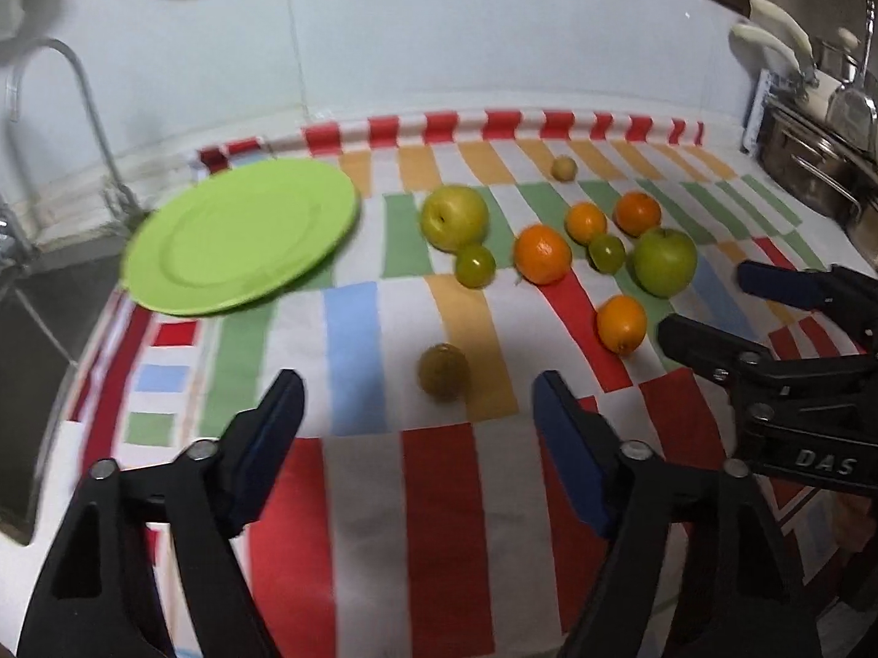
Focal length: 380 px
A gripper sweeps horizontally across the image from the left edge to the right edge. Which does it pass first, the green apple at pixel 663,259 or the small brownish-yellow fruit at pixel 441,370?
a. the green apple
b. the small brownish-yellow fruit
b
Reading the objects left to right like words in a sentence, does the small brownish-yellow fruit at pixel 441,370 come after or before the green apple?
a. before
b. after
a
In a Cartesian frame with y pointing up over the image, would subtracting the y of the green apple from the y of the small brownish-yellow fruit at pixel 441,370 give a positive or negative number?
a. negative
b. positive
a
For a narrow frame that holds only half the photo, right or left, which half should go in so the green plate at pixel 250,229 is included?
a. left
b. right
a
